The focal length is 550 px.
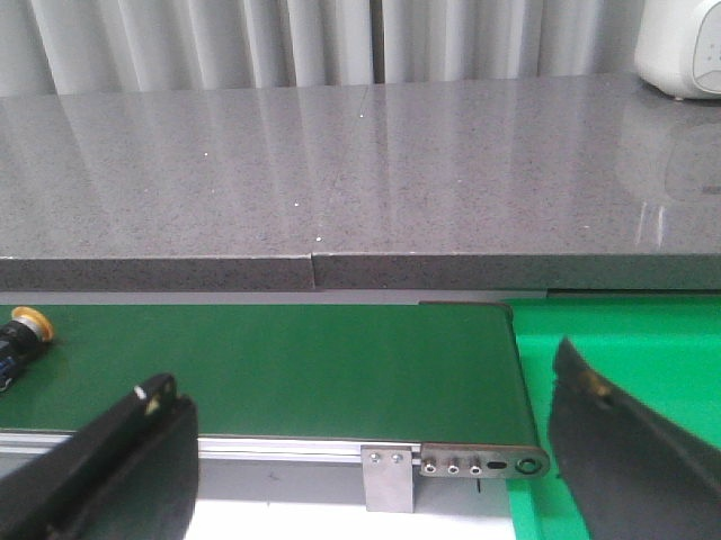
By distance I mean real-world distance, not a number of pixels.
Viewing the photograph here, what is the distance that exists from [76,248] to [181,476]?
1.727 feet

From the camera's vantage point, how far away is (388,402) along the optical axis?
15.68 inches

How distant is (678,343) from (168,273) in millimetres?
493

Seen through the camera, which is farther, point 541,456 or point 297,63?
point 297,63

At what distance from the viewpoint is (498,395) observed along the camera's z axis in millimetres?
397

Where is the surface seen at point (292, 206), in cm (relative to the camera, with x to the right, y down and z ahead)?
(-7.3, -5.7, 62.4)

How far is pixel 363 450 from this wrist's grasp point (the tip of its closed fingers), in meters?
0.272

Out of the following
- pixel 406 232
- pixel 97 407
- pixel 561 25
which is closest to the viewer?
pixel 97 407

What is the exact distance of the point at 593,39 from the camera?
1.039 metres

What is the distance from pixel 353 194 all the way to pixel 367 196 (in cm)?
1.9

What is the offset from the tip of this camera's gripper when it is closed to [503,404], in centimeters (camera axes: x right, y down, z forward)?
(9.9, 7.1, 27.3)

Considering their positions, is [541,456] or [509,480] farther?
[509,480]

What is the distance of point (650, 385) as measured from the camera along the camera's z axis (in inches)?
19.09

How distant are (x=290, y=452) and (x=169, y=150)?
0.569 metres

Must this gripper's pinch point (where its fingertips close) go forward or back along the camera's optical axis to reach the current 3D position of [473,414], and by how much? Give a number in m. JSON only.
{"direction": "forward", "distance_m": 0.267}

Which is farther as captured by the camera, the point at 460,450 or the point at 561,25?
the point at 561,25

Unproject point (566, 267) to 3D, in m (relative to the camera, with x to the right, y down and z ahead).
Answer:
(0.190, 0.009, 0.507)

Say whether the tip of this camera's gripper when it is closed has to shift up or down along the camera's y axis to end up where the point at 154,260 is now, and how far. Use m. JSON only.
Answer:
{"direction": "up", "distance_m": 0.029}

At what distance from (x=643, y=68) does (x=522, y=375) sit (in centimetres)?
69.4

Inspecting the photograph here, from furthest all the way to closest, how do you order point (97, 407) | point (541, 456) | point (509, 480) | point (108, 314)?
1. point (108, 314)
2. point (97, 407)
3. point (509, 480)
4. point (541, 456)

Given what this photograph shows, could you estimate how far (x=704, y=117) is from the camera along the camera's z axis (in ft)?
2.582

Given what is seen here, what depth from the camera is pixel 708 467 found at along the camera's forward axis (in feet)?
0.243

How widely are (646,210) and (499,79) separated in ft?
1.880

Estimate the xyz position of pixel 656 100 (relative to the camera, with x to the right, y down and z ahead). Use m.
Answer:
(0.466, -0.243, 0.871)

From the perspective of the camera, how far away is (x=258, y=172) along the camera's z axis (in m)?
0.717

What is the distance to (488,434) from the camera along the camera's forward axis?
0.368 metres

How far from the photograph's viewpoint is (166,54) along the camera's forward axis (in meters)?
1.127
